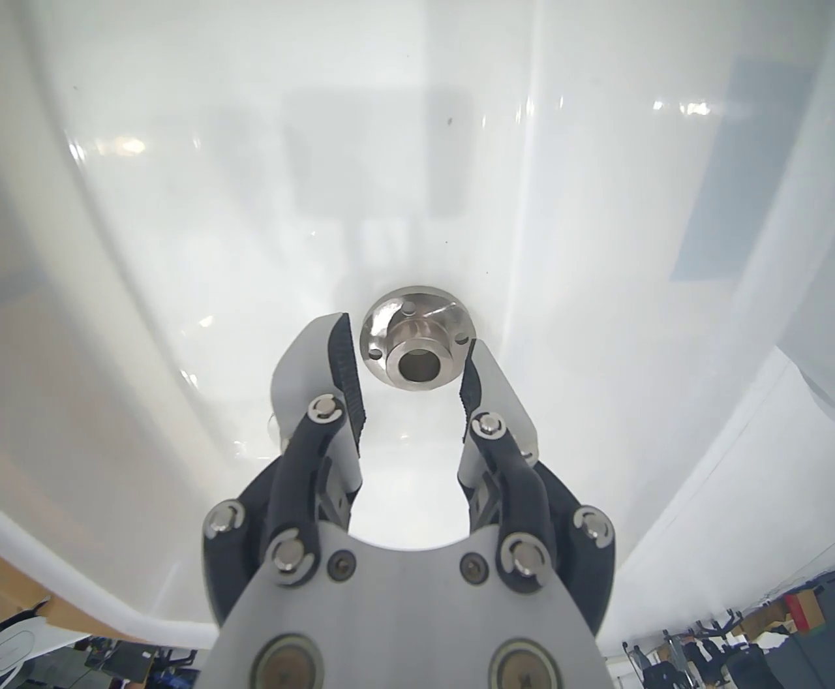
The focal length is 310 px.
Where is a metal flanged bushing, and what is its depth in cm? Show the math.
Location: (415, 336)
Edges: (397, 387), (434, 289)
Size in pixels = sqrt((434 - 397)**2 + (387 - 289)**2) = 105 px
Physical size ~ 4.6 cm
Depth = focal length * physical size / size in pixels = 310 * 4.6 / 105 = 13.6 cm
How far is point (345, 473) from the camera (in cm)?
8.8
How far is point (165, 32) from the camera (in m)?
0.090
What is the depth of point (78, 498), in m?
0.138
